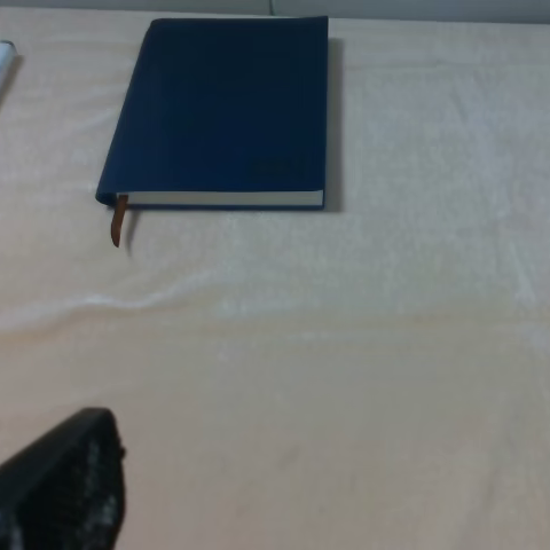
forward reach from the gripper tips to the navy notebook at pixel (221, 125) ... 42.5 cm.
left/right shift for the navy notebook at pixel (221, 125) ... 10.7 cm left.
